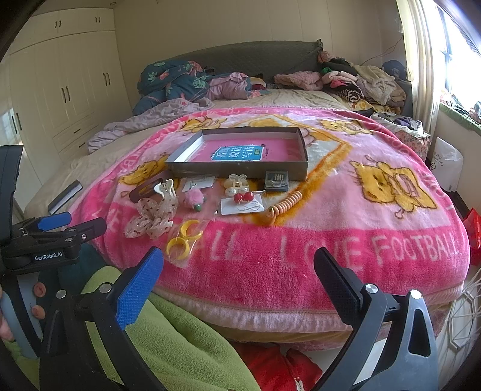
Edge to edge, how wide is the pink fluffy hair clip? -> 3cm.
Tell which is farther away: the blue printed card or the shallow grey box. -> The blue printed card.
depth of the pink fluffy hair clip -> 30cm.
